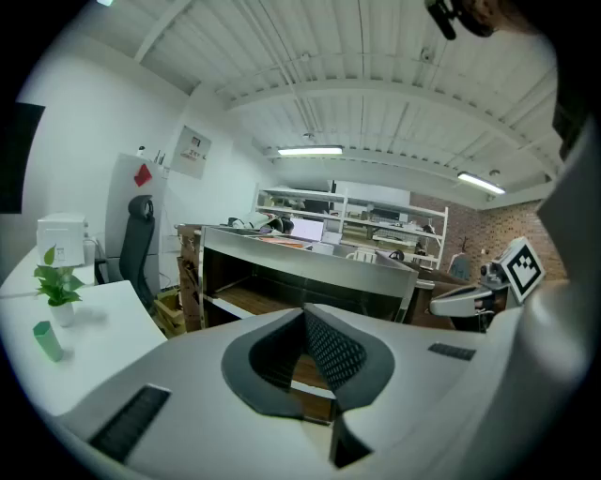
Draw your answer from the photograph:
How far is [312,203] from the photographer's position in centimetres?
466.5

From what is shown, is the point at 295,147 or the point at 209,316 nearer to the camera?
the point at 209,316

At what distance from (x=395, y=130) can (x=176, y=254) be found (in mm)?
3622

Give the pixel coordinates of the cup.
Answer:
(48, 341)

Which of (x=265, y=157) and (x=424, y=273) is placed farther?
(x=265, y=157)

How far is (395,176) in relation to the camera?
106.76 inches

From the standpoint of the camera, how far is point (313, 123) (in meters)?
1.98

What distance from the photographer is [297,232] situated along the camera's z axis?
2409 mm

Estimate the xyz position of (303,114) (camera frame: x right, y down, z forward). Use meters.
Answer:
(0.011, -1.898, 1.795)

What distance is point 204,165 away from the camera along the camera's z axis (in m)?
1.59

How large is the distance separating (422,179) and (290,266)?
12.169 feet

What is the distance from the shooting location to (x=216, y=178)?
1852 millimetres

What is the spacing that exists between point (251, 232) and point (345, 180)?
3.09 m

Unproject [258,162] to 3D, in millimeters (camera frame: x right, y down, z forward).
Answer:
(-1011, -1688, 2930)

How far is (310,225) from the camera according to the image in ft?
7.77

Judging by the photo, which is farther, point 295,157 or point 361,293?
point 295,157

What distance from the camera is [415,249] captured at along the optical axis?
214.5 centimetres

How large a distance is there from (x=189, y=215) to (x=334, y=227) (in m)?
3.51
